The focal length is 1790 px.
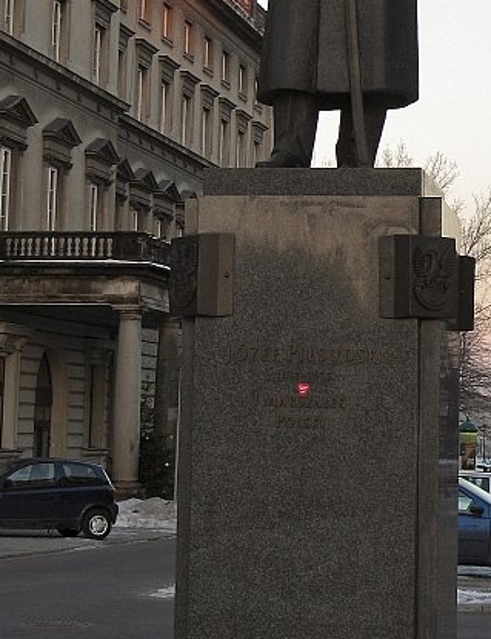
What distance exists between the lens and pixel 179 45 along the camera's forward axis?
224 ft

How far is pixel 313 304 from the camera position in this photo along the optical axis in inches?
360

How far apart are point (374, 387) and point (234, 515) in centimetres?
96

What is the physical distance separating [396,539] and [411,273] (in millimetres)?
1334

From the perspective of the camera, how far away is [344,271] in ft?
29.9

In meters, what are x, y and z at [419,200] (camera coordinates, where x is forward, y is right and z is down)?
(9.14, 0.89, -0.61)

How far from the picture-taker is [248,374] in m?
9.17

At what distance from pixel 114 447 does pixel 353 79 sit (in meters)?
40.3

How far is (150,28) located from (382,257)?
56.1m

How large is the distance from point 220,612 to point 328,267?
182 centimetres

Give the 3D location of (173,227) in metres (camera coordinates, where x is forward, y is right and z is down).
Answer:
(67.69, -2.74, -3.50)

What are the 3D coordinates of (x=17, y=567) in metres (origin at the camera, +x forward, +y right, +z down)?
(29.10, -3.65, 3.97)

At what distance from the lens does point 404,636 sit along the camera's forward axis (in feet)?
29.2

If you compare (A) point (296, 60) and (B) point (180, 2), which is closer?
(A) point (296, 60)

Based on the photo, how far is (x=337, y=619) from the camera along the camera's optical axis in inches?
353

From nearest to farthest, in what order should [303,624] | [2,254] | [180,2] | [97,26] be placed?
[303,624] → [2,254] → [97,26] → [180,2]

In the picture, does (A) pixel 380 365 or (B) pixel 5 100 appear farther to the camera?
(B) pixel 5 100

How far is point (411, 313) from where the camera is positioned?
8.99 meters

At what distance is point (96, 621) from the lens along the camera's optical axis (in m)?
19.9

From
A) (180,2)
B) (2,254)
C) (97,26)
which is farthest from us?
(180,2)

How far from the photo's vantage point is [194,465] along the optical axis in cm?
919

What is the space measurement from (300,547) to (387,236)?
1.63 m

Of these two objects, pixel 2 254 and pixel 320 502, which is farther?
pixel 2 254
